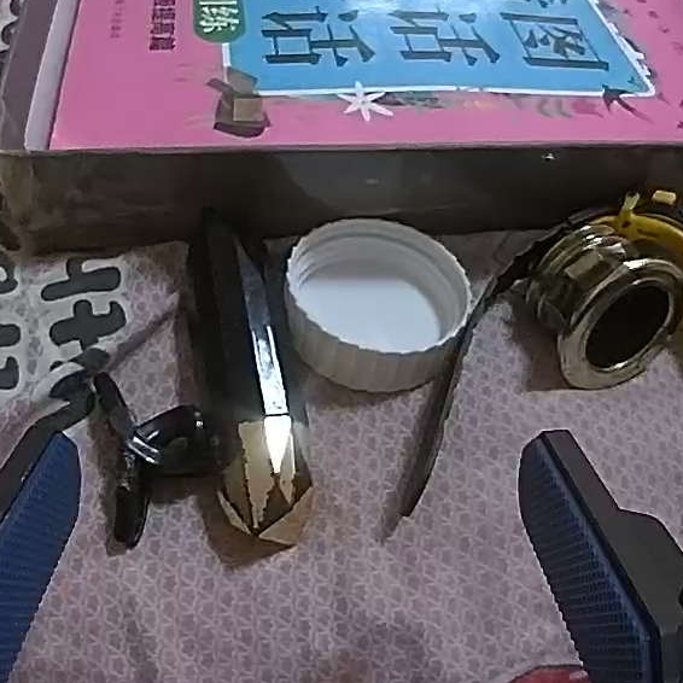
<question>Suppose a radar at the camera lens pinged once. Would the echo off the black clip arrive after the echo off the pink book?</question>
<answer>No.</answer>
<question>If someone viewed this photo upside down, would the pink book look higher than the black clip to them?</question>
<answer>No.</answer>
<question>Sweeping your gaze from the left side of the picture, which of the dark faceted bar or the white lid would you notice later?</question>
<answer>The white lid.</answer>
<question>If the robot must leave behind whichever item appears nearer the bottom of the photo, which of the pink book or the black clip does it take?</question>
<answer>The pink book.</answer>
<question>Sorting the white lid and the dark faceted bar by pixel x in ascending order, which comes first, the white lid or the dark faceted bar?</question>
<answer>The dark faceted bar.</answer>
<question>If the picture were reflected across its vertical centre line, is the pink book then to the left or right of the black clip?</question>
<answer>Left.</answer>
